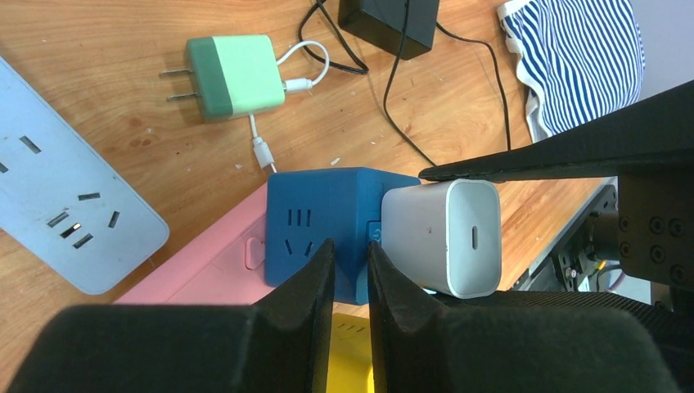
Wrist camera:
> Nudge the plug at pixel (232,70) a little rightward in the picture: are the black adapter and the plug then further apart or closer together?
Closer together.
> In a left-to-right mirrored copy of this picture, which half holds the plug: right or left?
Right.
